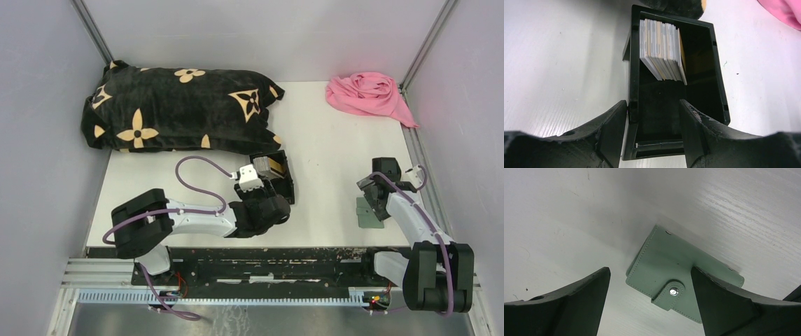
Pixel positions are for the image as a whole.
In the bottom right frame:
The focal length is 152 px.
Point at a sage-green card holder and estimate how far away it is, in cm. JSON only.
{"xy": [668, 262], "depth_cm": 16.1}
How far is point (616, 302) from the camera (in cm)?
20.7
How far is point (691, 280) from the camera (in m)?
0.164
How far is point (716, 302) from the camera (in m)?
0.093
